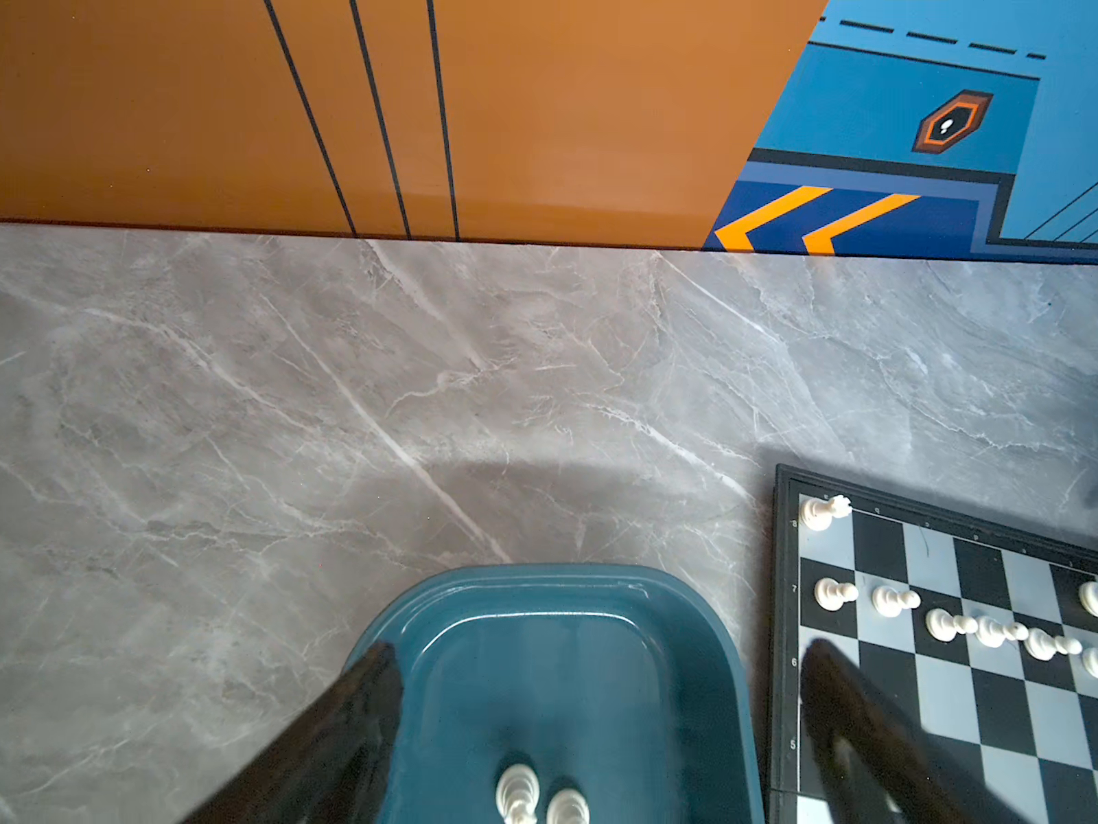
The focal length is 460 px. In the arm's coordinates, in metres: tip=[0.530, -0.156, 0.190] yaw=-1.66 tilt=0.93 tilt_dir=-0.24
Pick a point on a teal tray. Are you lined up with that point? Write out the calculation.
Teal tray: at (571, 667)
Where the gripper would land, going straight down: (534, 655)
Offset right in the image ≈ 0.021 m
Offset up in the image ≈ -0.005 m
Image right, in the arm's axes = (cos(yaw), sin(yaw)) = (cos(-1.66), sin(-1.66)) = (-0.089, -0.996)
Image up, in the arm's axes = (-sin(yaw), cos(yaw)) = (0.996, -0.089)
Move = offset right × image right + offset up × image up = 0.021 × (-0.089, -0.996) + (-0.005) × (0.996, -0.089) = (-0.007, -0.020) m
Goal = tip + move = (0.530, -0.156) + (-0.007, -0.020) = (0.523, -0.176) m
Distance to move = √((-0.007)² + (-0.020)²) = 0.021 m
Lined up (within 0.02 m)? 0.021 ≥ 0.02, so no
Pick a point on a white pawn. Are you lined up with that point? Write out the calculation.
White pawn: at (819, 513)
Where the gripper would land, going straight down: (534, 655)
Offset right in the image ≈ 0.168 m
Offset up in the image ≈ 0.071 m
Image right, in the arm's axes = (cos(yaw), sin(yaw)) = (cos(-1.66), sin(-1.66)) = (-0.089, -0.996)
Image up, in the arm's axes = (-sin(yaw), cos(yaw)) = (0.996, -0.089)
Move = offset right × image right + offset up × image up = 0.168 × (-0.089, -0.996) + 0.071 × (0.996, -0.089) = (0.056, -0.174) m
Goal = tip + move = (0.530, -0.156) + (0.056, -0.174) = (0.586, -0.330) m
Distance to move = √(0.056² + (-0.174)²) = 0.183 m
Lined up (within 0.02 m)? 0.183 ≥ 0.02, so no
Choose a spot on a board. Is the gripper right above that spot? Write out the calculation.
Board: at (1093, 750)
Where the gripper would land, going straight down: (534, 655)
Offset right in the image ≈ 0.318 m
Offset up in the image ≈ -0.048 m
Image right, in the arm's axes = (cos(yaw), sin(yaw)) = (cos(-1.66), sin(-1.66)) = (-0.089, -0.996)
Image up, in the arm's axes = (-sin(yaw), cos(yaw)) = (0.996, -0.089)
Move = offset right × image right + offset up × image up = 0.318 × (-0.089, -0.996) + (-0.048) × (0.996, -0.089) = (-0.076, -0.312) m
Goal = tip + move = (0.530, -0.156) + (-0.076, -0.312) = (0.454, -0.468) m
Distance to move = √((-0.076)² + (-0.312)²) = 0.321 m
Lined up (within 0.02 m)? 0.321 ≥ 0.02, so no
